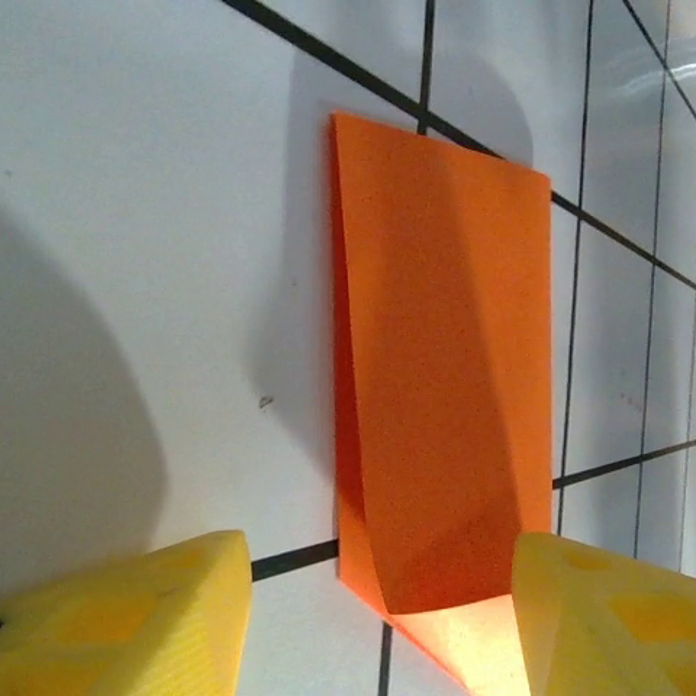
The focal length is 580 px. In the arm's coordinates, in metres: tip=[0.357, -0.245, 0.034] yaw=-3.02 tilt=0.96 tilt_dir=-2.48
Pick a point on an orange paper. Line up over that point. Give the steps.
Orange paper: pixel (441, 225)
Where the gripper would land: (278, 528)
Gap right in the image ≈ 0.044 m
Gap up in the image ≈ 0.063 m
Image right, in the arm's axes = (cos(yaw), sin(yaw)) = (cos(-3.02), sin(-3.02)) = (-0.993, -0.121)
Image up, in the arm's axes = (-sin(yaw), cos(yaw)) = (0.121, -0.993)
Move = gap right × image right + gap up × image up = 0.044 × (-0.993, -0.121) + 0.063 × (0.121, -0.993) = (-0.036, -0.068) m
New position = tip + move = (0.357, -0.245) + (-0.036, -0.068) = (0.321, -0.313) m
Length of the move = √((-0.036)² + (-0.068)²) = 0.077 m
Lined up before moving (within 0.02 m)? 0.077 ≥ 0.02, so no
